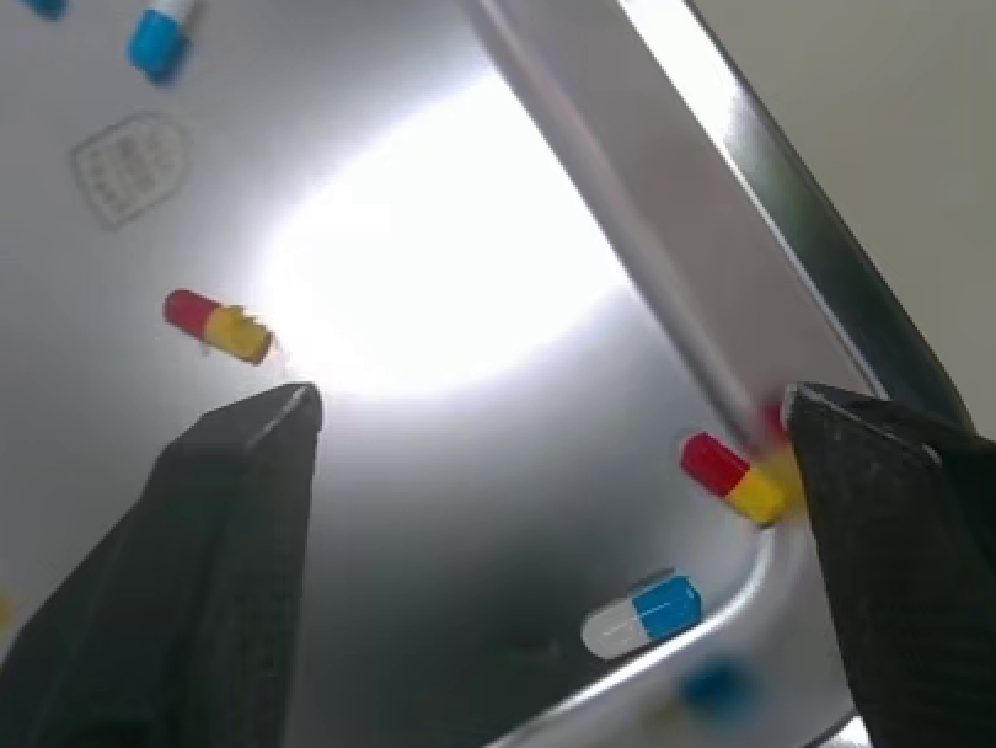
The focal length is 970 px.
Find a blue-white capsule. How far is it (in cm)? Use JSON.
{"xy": [643, 613], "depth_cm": 16.3}
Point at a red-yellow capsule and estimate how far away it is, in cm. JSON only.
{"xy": [739, 478], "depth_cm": 16.6}
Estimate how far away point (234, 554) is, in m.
0.071
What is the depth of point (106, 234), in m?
0.191
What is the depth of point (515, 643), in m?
0.168
